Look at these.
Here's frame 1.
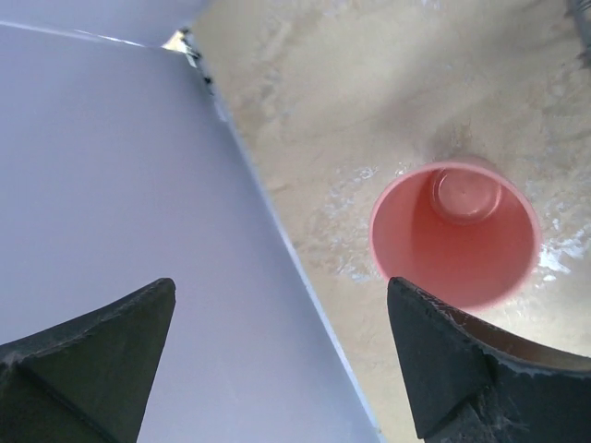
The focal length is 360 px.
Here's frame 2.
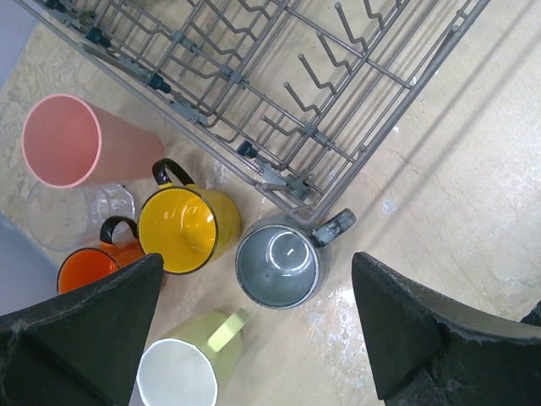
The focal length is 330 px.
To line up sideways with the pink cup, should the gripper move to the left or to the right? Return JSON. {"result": "left"}
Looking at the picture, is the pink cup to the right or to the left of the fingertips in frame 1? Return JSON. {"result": "right"}
